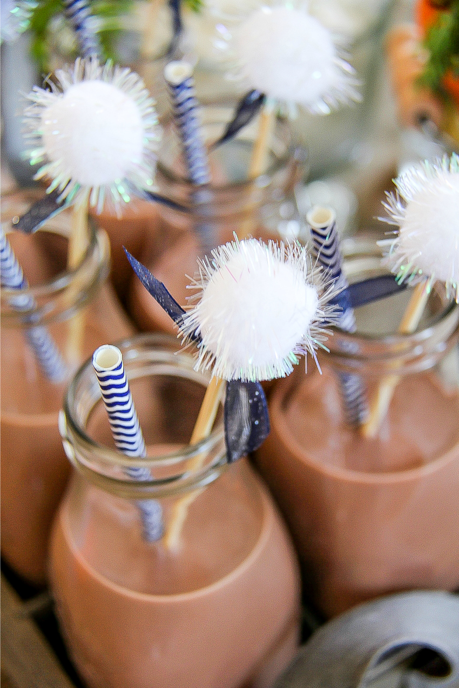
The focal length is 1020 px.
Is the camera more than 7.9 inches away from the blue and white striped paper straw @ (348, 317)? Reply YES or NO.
YES

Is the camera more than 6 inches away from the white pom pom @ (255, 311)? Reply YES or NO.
YES

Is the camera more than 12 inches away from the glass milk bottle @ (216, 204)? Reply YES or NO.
YES

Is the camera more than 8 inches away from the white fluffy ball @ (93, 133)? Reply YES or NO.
YES

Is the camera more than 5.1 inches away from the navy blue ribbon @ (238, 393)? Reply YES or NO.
YES

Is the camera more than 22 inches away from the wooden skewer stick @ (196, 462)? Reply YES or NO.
NO

